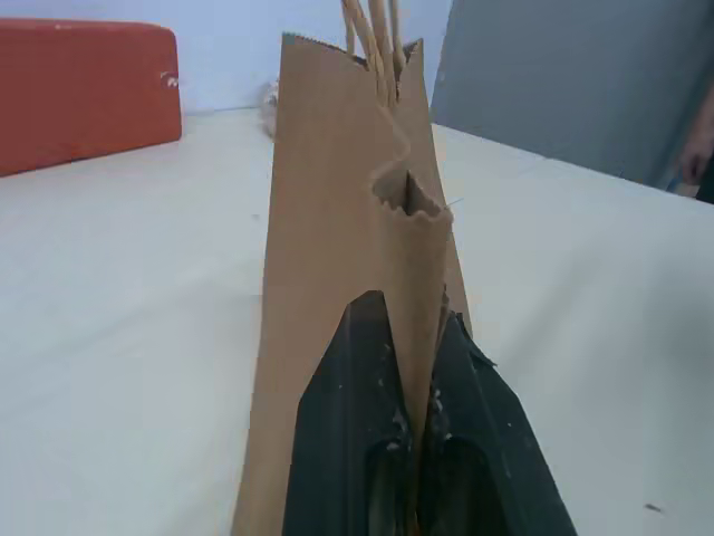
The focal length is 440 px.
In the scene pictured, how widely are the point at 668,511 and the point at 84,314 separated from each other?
312 millimetres

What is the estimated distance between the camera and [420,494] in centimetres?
6.2

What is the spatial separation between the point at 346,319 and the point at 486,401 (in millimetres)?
25

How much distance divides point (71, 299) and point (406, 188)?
10.59 inches

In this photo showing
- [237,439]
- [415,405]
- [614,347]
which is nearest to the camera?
[415,405]

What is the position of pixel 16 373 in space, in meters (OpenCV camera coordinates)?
(-0.170, 0.053, 0.213)

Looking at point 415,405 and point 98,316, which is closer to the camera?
point 415,405

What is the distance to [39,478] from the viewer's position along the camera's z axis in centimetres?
17.2

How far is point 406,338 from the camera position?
0.065 meters

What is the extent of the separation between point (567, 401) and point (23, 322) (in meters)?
0.306

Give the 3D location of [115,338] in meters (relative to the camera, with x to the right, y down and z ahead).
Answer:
(-0.136, 0.041, 0.242)

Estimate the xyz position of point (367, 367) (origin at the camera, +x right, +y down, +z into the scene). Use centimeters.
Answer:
(0.1, 1.5, 6.3)

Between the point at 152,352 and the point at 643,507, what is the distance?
248mm

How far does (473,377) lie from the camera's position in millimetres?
63

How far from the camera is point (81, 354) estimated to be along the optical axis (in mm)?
230

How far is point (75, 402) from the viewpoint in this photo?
0.670 feet

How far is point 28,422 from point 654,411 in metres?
0.315

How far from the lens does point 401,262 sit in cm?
6.4

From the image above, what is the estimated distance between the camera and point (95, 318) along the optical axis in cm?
25.3

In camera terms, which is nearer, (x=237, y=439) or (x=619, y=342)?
(x=237, y=439)

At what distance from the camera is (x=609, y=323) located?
12.26 inches

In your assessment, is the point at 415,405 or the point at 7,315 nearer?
the point at 415,405

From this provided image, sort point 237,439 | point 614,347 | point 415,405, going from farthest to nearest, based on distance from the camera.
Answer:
point 614,347 → point 237,439 → point 415,405
